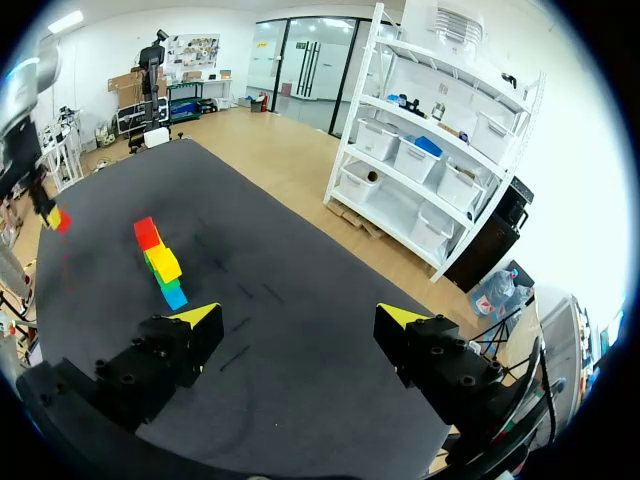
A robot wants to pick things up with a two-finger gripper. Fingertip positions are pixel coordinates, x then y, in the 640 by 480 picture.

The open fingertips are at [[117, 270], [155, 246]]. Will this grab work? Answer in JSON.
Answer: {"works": false, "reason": "finger_hits_object"}

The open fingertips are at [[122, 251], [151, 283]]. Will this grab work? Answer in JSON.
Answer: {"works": false, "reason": "misses"}

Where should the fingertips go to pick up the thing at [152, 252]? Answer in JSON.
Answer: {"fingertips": [[132, 262], [176, 237]]}

